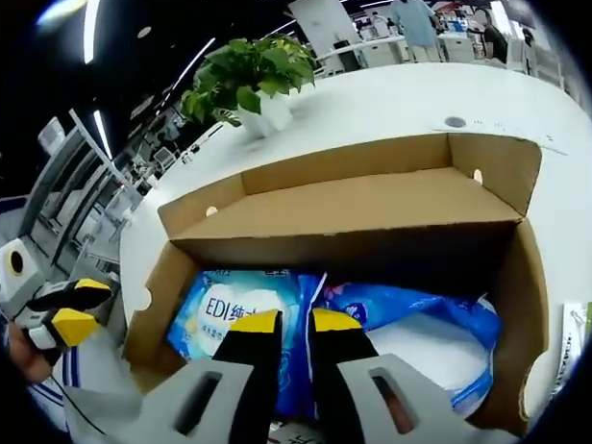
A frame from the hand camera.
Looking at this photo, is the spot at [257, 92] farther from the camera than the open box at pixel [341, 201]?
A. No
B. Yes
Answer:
B.
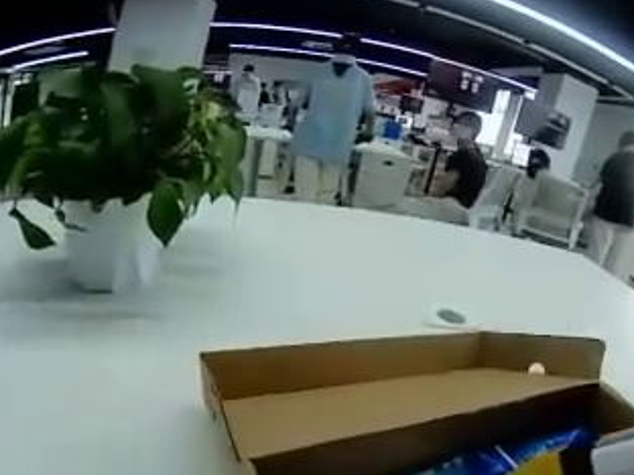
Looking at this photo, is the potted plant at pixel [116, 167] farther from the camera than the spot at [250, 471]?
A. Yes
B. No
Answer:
A.
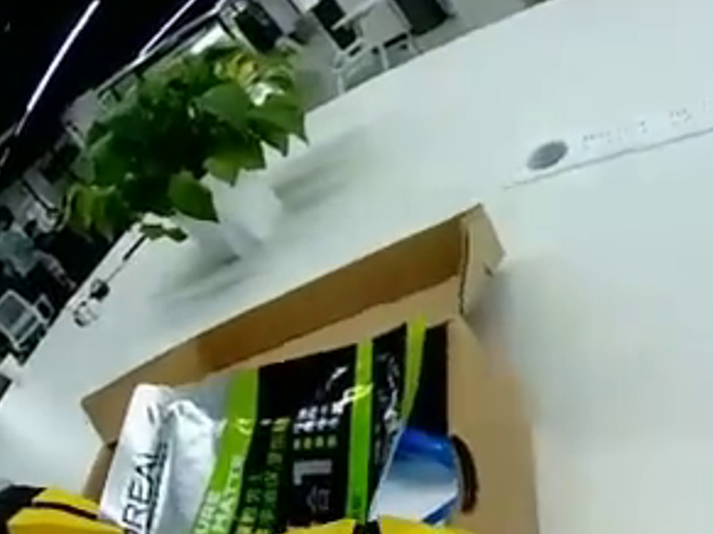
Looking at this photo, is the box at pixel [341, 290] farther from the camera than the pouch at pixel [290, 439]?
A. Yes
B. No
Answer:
A.
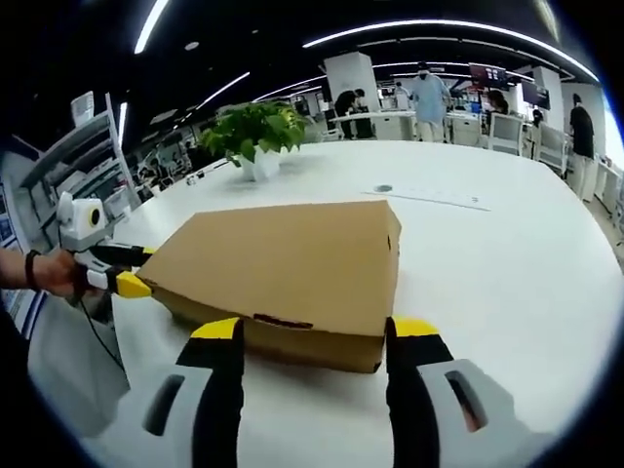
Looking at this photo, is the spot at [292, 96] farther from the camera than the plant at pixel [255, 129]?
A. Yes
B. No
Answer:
A.
